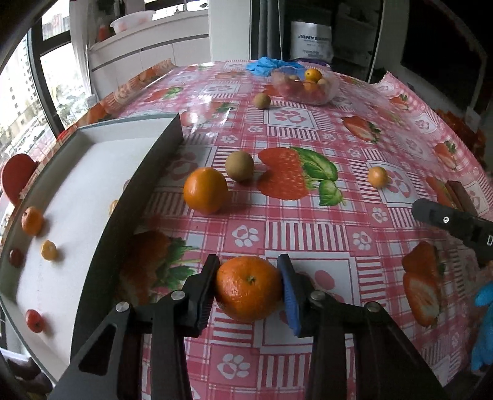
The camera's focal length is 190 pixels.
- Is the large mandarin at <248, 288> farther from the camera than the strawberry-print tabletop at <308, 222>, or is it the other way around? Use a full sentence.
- As for the large mandarin at <248, 288> and the strawberry-print tabletop at <308, 222>, the farther away is the strawberry-print tabletop.
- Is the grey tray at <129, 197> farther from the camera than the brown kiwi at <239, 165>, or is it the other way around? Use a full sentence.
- As for the grey tray at <129, 197> and the brown kiwi at <239, 165>, the farther away is the brown kiwi.
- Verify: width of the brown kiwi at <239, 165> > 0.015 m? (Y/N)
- Y.
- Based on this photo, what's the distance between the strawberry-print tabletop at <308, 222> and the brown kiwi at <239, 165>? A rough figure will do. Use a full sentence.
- The distance of the strawberry-print tabletop at <308, 222> from the brown kiwi at <239, 165> is about 7 cm.
